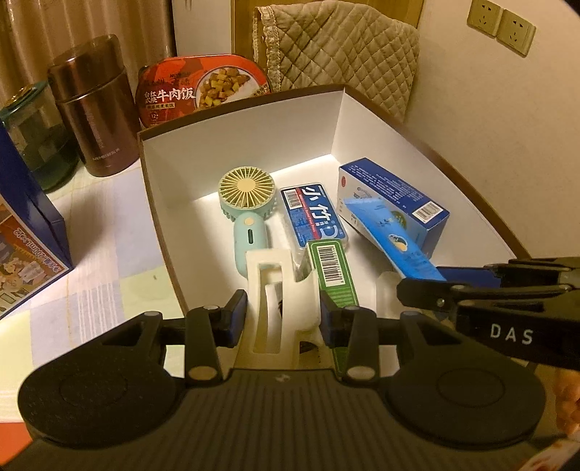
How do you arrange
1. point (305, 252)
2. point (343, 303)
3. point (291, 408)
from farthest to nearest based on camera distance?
1. point (305, 252)
2. point (343, 303)
3. point (291, 408)

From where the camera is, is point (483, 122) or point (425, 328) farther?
point (483, 122)

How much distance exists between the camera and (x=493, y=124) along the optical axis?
0.465 metres

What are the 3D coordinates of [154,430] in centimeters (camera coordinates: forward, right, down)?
(3.8, -2.6, 4.0)

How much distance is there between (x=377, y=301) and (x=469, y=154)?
57.6 centimetres

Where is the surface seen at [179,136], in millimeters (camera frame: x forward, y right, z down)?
(238, -100, -91)

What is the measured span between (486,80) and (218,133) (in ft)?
2.043

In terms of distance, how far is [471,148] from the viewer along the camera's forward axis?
553 mm

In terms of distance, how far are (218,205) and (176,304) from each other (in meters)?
0.125

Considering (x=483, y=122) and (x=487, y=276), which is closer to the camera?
(x=487, y=276)

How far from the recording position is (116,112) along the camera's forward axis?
0.292 metres

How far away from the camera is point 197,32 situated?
1.877 feet

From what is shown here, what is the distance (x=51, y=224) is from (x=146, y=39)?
1136mm

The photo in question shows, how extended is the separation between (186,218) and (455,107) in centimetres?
68.0

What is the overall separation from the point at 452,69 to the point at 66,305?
0.875 m

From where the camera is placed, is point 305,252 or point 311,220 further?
point 311,220

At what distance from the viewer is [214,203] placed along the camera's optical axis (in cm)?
31.5

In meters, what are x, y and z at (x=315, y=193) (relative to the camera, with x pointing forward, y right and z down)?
(0.292, 0.035, -0.040)

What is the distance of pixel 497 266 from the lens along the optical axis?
0.139 m

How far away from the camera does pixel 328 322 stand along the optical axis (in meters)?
0.106

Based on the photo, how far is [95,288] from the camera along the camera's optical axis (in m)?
0.243

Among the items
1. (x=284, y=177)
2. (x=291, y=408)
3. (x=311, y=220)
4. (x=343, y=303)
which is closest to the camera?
(x=291, y=408)

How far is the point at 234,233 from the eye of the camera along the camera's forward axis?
26.5cm
